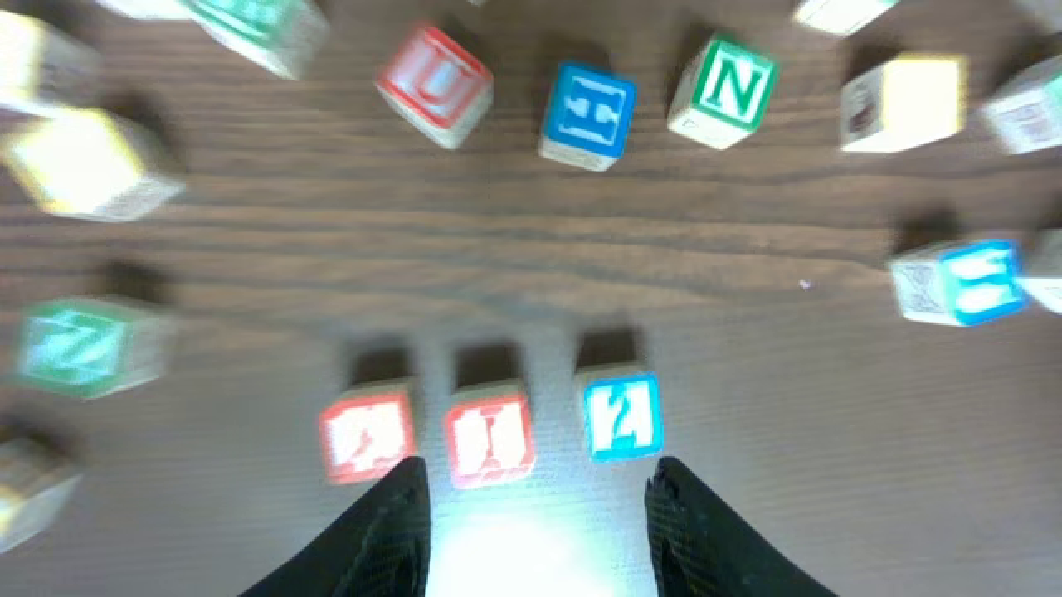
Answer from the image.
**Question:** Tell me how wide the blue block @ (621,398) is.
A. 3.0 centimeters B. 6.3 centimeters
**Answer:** A.

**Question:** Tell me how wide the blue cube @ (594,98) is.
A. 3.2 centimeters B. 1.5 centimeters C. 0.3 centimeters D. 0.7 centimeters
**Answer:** A.

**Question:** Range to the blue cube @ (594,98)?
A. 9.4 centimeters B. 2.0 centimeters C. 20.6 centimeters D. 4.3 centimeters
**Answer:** C.

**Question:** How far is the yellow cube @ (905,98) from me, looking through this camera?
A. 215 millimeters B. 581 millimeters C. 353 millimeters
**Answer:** A.

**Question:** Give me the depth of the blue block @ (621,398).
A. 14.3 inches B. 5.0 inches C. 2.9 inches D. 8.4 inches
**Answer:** D.

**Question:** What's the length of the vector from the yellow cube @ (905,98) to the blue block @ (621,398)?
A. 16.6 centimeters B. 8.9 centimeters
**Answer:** A.

